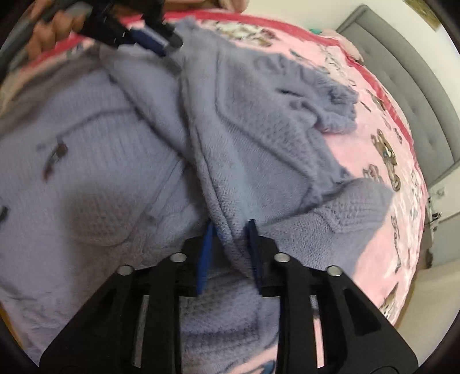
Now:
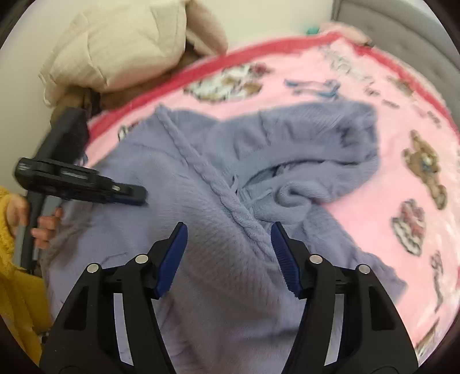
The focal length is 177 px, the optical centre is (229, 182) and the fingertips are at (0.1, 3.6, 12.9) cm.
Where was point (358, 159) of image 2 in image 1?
[345, 114]
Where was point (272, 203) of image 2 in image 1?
[289, 107]
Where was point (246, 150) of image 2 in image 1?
[266, 70]
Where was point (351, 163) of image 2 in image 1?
[339, 114]
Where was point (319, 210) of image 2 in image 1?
[318, 130]
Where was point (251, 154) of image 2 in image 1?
[270, 74]
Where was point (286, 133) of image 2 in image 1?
[298, 73]
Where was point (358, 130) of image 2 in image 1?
[347, 97]
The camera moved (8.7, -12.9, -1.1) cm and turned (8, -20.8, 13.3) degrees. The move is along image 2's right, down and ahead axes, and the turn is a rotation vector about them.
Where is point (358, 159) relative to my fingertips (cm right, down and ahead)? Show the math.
In image 1: (345, 114)
Lens distortion: too large to triangulate
Depth ≈ 22.3 cm
Right of the camera ≈ 20.4 cm
Down from the camera ≈ -3.6 cm
Offset = (right, down, depth) - fingertips = (20.4, -3.6, 22.3) - (0.1, 3.6, 12.9) = (20.3, -7.2, 9.4) cm
Between the fingers? no
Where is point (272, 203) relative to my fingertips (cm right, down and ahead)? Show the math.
In image 1: (289, 107)
Lens distortion: too large to triangulate
Depth ≈ 21.0 cm
Right of the camera = (x - centre x) × depth / focal length = (272 - 229) × 21.0 / 177 = 5.1 cm
Down from the camera = (y - centre y) × depth / focal length = (203 - 182) × 21.0 / 177 = 2.5 cm
Offset = (right, down, depth) - fingertips = (5.1, 2.5, 21.0) - (0.1, 3.6, 12.9) = (5.0, -1.1, 8.1) cm
Between the fingers? no
